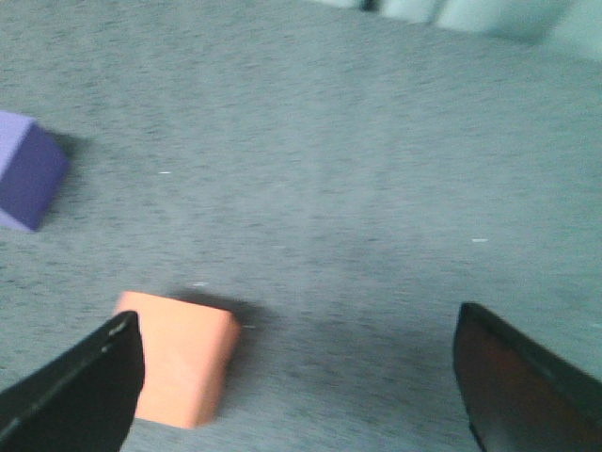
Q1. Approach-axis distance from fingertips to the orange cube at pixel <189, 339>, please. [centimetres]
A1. Around 11.3 cm to go.

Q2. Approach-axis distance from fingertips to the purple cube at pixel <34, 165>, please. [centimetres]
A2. Around 20.5 cm to go.

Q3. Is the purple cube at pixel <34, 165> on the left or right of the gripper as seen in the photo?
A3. Left!

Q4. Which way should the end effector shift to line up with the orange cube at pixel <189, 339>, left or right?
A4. Hmm, left.

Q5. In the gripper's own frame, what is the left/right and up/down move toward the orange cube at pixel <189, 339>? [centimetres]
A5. The gripper should go 6.2 cm to the left and 8.0 cm down.

